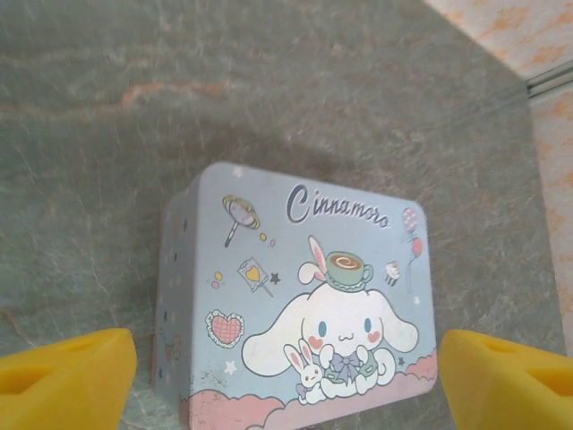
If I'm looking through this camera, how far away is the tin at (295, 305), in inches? 7.2
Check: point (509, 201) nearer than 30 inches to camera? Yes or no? Yes.
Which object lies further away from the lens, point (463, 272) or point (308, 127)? point (463, 272)
